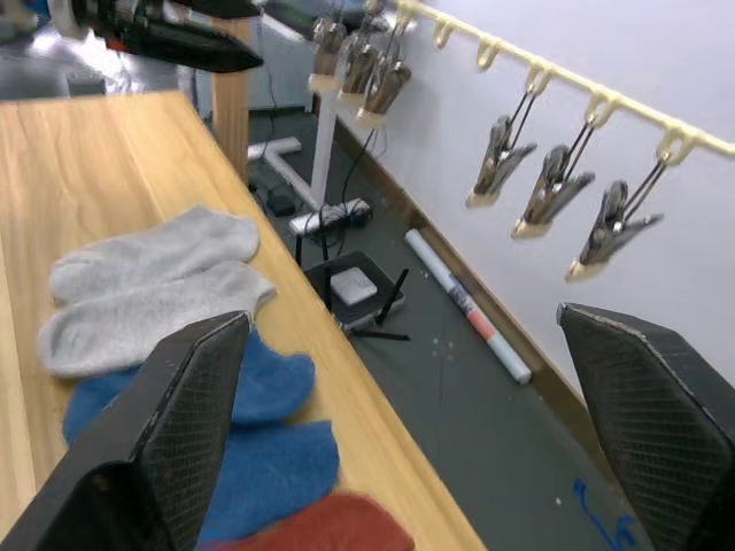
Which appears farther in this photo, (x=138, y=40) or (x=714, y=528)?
(x=138, y=40)

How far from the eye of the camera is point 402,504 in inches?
11.91

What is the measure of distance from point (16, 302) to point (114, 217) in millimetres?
125

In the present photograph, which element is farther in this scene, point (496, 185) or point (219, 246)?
point (219, 246)

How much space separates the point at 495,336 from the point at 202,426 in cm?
125.2

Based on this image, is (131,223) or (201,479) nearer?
(201,479)

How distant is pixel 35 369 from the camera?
1.046 ft

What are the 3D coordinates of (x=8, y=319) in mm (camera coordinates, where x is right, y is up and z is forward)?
(-282, -37, 344)

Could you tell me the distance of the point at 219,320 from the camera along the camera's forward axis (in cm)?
9.5

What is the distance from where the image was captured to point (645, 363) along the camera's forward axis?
0.07 metres

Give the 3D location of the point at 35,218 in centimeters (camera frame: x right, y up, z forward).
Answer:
(-32.7, 5.2, 43.1)

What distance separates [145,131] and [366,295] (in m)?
0.77

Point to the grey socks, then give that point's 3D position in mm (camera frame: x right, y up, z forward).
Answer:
(148, 287), at (-187, -13, 375)

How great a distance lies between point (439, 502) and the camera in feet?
1.01

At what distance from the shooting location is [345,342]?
390 millimetres

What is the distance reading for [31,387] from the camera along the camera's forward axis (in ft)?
1.01

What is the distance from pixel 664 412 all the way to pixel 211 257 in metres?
0.39

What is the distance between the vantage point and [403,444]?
0.33 m
